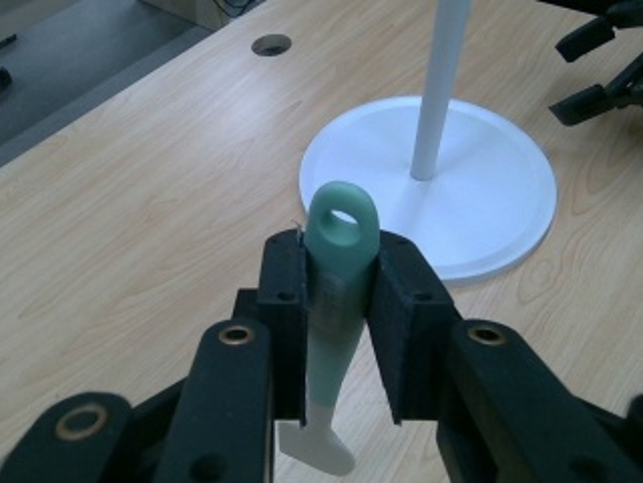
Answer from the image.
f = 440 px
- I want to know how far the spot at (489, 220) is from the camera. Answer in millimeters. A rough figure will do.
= 346
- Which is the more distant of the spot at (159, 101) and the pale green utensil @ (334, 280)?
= spot at (159, 101)
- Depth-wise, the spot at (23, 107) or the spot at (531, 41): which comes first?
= spot at (531, 41)
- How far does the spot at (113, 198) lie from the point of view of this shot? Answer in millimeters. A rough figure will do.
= 393
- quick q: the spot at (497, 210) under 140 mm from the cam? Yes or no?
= No
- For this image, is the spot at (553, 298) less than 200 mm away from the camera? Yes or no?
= No
